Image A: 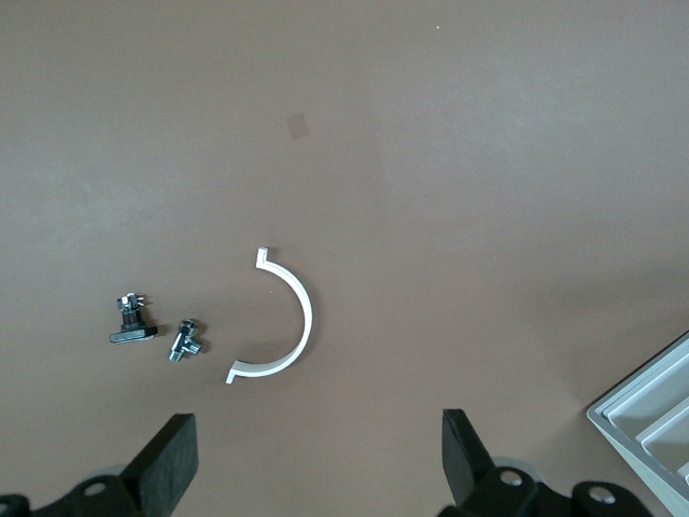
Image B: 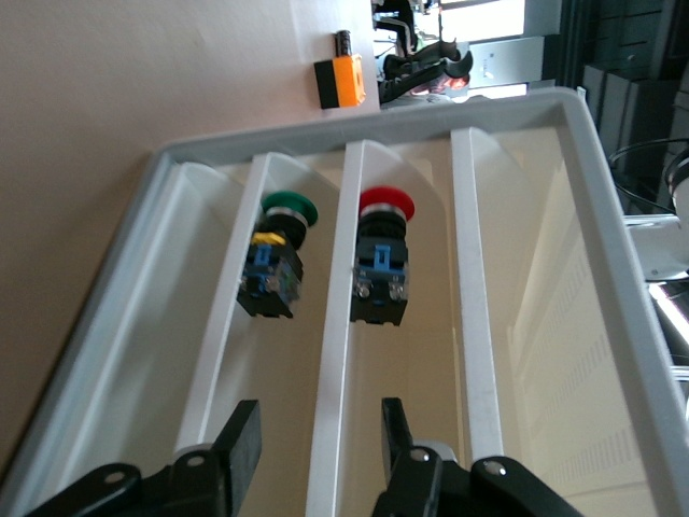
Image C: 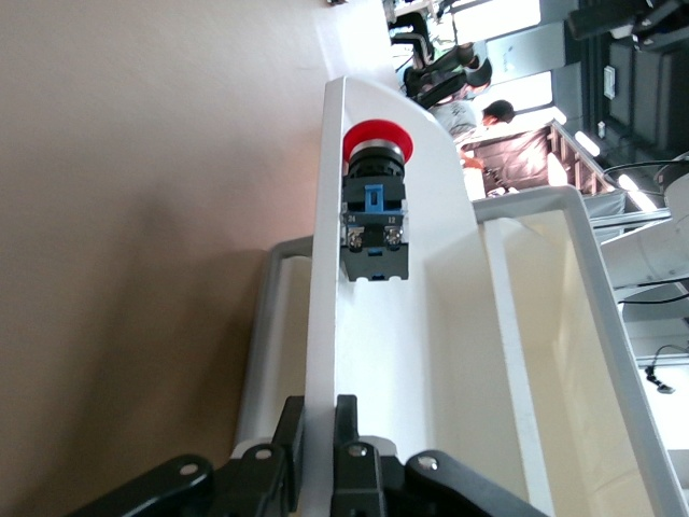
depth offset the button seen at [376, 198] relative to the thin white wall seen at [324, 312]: 42 millimeters
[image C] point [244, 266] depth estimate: 381 millimeters
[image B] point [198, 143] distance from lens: 292 millimeters
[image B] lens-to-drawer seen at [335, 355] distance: 195 millimeters
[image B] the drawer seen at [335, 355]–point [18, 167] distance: 183 millimeters
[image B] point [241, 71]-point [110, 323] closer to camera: point [110, 323]
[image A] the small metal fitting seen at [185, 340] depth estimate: 568 millimeters
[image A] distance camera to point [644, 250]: 556 millimeters
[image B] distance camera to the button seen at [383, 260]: 224 millimeters
